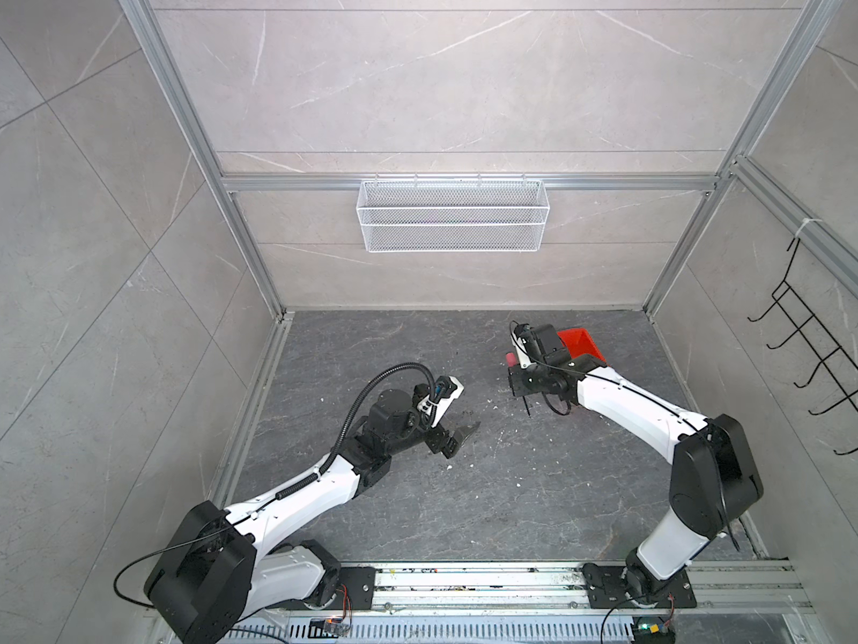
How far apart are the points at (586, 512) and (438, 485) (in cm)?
32.6
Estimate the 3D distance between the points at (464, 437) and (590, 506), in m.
0.369
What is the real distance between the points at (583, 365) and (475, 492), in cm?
40.3
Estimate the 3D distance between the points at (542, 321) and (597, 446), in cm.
41.6
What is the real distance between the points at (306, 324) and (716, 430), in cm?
105.8
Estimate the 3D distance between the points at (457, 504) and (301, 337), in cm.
66.7
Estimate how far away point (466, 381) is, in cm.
106.0
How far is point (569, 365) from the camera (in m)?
0.654
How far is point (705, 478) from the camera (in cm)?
45.5
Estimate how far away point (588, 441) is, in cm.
95.1
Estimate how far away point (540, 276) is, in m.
1.186
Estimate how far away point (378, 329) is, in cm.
118.7
